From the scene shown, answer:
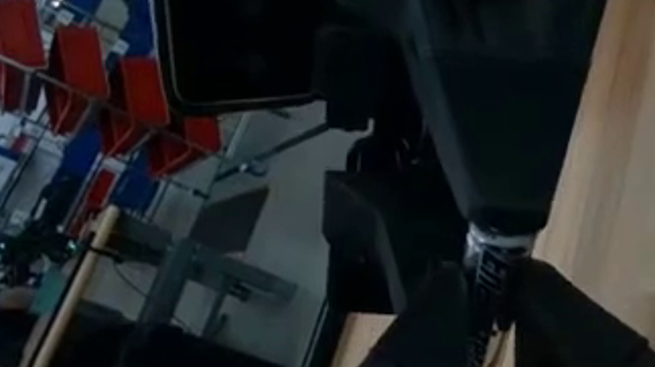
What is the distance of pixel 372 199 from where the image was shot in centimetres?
17.0

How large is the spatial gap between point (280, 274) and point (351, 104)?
2.91 m

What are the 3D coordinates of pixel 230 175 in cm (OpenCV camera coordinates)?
(-63.5, -5.4, 452.6)

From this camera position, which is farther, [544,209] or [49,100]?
[49,100]

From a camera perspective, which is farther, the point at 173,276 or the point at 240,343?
the point at 240,343

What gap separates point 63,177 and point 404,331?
4231 millimetres

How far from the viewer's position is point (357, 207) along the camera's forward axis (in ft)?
0.56

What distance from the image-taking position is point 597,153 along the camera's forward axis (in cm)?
37.5

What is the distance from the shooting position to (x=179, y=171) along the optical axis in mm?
4314

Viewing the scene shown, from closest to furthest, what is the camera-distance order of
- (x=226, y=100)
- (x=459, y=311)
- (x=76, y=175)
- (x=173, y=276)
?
(x=459, y=311), (x=226, y=100), (x=173, y=276), (x=76, y=175)

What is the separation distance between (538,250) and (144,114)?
3540 millimetres

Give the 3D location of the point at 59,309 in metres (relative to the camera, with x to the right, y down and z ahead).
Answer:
(-0.951, 0.453, 2.498)

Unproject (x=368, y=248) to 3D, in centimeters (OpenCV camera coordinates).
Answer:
(1.1, 1.7, 17.6)

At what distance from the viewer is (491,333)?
100 mm

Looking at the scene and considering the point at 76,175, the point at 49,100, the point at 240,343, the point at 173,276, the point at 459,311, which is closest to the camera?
the point at 459,311

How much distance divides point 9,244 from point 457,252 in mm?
3601

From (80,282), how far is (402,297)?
2.61 meters

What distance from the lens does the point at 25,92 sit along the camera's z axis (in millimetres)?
3679

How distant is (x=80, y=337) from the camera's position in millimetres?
2541

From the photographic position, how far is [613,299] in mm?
317

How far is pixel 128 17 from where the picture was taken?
15.440 feet

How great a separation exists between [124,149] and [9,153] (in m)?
1.07

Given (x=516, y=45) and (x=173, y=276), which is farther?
(x=173, y=276)
